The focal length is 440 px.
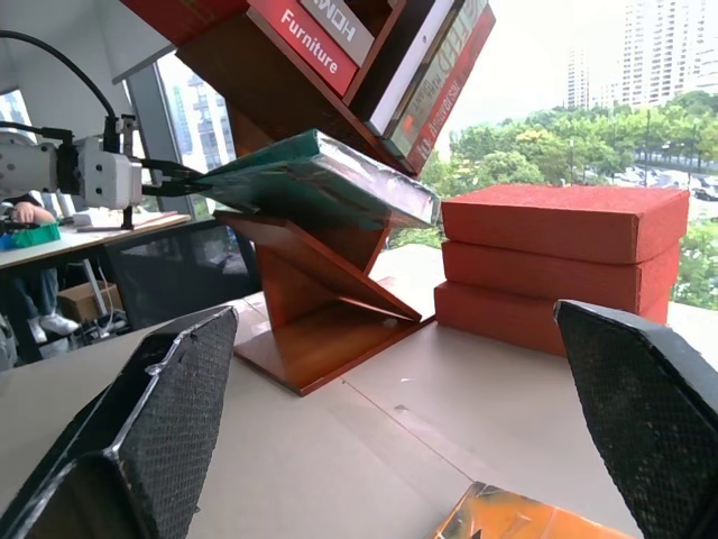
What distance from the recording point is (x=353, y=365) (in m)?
0.482

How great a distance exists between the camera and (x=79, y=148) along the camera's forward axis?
1.308ft

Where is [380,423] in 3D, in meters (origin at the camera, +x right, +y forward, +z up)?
(0.024, 0.388, -0.136)

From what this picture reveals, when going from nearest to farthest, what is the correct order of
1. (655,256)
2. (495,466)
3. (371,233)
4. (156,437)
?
1. (156,437)
2. (495,466)
3. (655,256)
4. (371,233)

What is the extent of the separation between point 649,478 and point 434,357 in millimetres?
417

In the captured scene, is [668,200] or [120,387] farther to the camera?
[668,200]

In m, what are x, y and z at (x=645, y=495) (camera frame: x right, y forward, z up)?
(0.047, 0.070, -0.036)

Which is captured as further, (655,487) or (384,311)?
(384,311)

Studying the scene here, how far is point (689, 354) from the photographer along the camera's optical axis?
2.71 inches

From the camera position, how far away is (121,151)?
1.334ft

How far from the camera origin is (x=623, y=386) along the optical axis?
0.076m

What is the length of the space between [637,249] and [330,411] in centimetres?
30.7

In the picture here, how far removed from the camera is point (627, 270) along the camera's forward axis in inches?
15.41

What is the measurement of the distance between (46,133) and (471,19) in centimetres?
46.5

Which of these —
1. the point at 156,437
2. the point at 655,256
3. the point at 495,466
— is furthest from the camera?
the point at 655,256

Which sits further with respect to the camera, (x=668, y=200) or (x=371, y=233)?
(x=371, y=233)

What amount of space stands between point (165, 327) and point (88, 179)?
37.7 cm

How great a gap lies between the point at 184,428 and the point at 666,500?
7.6 cm

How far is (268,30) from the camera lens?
363mm

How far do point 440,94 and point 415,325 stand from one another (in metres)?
0.271

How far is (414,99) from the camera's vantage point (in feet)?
1.574

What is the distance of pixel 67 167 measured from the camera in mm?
398

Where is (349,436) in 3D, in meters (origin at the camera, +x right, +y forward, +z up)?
(-0.003, 0.378, -0.143)
